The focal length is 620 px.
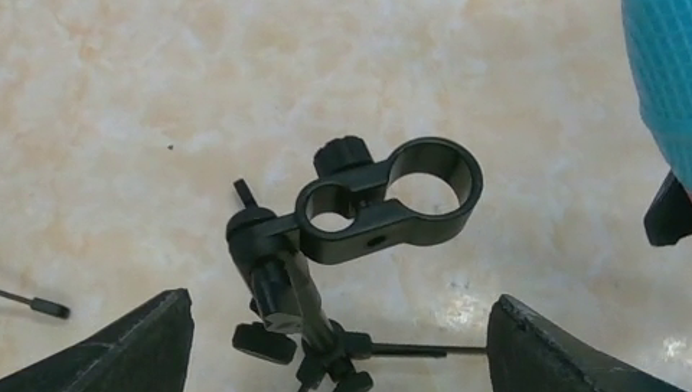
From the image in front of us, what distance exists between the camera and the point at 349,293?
365 millimetres

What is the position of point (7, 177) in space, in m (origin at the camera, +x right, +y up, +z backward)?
(-0.235, 0.012, -0.426)

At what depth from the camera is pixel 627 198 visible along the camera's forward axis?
0.371m

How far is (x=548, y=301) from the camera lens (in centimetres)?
35.1

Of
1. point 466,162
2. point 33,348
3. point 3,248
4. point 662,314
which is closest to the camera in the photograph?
point 466,162

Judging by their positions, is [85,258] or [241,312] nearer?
[241,312]

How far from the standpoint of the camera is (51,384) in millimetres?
88

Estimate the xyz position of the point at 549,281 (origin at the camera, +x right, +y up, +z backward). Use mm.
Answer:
(116, -49, -355)

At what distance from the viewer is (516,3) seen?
43.9 cm

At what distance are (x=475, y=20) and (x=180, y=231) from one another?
244 mm

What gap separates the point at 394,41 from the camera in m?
0.437

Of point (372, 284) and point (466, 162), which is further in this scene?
point (372, 284)

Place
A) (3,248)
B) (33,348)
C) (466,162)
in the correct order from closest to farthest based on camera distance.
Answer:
1. (466,162)
2. (33,348)
3. (3,248)

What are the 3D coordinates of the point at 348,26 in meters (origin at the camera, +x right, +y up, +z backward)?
(0.001, 0.119, -0.448)

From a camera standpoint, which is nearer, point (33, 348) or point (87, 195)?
point (33, 348)

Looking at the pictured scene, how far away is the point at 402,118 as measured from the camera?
0.410 m

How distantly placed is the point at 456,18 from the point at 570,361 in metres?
0.374

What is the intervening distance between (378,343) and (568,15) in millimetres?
258

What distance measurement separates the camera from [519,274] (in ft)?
1.177

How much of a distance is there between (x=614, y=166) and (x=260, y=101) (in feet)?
0.758

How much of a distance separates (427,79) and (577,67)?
0.097 meters

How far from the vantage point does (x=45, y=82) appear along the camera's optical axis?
1.501 ft

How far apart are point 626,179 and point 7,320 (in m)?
0.390
